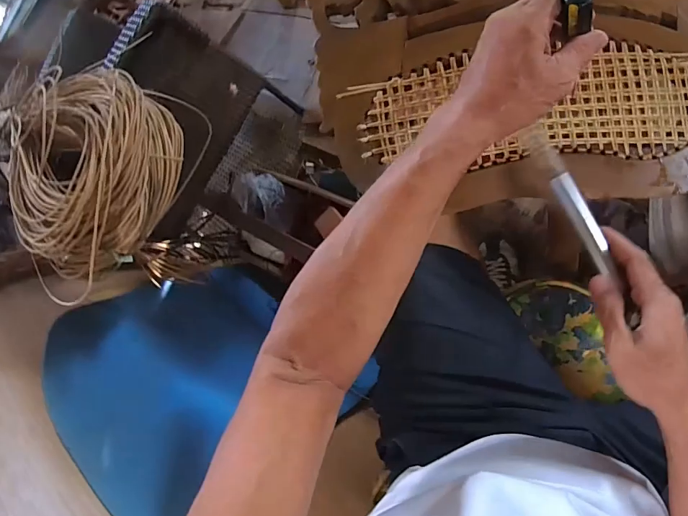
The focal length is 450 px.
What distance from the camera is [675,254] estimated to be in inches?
21.52

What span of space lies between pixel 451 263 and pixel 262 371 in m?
0.282

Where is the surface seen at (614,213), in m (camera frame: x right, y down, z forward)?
(0.543, -0.111, 0.786)

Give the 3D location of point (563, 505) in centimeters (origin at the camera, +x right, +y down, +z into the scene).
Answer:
(14.5, 17.0, 24.2)

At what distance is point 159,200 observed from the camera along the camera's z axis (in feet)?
2.019

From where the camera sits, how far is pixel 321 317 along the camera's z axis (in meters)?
0.303

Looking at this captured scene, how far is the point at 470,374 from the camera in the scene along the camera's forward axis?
45.0 cm

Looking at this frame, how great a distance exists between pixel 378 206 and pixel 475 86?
107mm

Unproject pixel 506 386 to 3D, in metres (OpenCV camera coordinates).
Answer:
(0.172, 0.136, 0.436)

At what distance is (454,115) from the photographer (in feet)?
0.953

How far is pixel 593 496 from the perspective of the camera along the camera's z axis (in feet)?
0.838

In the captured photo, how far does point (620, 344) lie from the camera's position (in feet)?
0.883

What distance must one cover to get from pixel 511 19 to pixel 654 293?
0.224m

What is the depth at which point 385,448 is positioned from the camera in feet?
1.668

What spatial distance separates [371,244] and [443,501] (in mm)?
195

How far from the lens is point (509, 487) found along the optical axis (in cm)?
25.7
